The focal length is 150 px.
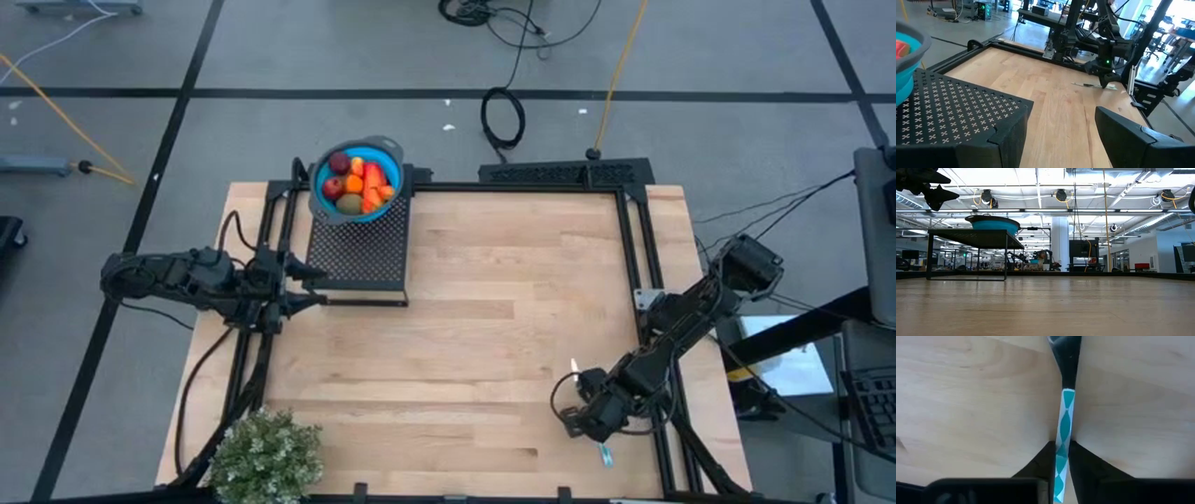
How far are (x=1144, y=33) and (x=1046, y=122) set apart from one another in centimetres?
60.3

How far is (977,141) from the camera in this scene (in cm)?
6.1

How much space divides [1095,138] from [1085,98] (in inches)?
7.67

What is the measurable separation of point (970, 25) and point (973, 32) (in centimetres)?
56.7

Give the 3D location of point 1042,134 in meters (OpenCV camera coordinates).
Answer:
(-0.010, 0.125, 0.389)

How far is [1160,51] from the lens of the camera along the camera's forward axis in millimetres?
4250

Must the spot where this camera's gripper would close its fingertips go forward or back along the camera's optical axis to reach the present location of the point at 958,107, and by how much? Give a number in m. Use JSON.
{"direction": "forward", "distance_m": 0.108}

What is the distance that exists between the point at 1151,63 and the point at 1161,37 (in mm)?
743

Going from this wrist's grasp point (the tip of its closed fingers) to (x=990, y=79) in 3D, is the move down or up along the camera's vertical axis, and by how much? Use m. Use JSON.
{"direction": "up", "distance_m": 0.039}

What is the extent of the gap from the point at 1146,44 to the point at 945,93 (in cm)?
78.9

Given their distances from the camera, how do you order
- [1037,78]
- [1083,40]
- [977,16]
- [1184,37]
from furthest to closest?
[977,16]
[1184,37]
[1083,40]
[1037,78]

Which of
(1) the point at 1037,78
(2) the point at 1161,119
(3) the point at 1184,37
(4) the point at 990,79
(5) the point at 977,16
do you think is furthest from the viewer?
(5) the point at 977,16

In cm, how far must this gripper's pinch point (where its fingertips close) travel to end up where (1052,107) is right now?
38.4

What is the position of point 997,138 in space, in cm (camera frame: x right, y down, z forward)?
(-2.0, 2.2, 6.3)

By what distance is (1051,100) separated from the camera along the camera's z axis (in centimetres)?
52.3

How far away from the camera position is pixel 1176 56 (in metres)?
3.80

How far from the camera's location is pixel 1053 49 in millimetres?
897

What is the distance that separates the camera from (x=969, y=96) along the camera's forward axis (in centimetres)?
24.3

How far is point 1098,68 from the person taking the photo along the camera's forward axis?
0.62 meters

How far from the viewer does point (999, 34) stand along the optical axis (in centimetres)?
384.5

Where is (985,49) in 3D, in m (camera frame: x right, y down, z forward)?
(-0.303, -0.180, 0.746)

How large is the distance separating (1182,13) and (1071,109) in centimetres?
499.3

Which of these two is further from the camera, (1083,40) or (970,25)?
(970,25)

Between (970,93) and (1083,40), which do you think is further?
(1083,40)

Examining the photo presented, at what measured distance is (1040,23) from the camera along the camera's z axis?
3.943 ft

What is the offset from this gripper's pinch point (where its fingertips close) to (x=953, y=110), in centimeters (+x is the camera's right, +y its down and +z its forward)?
(-14.2, 1.6, 10.1)
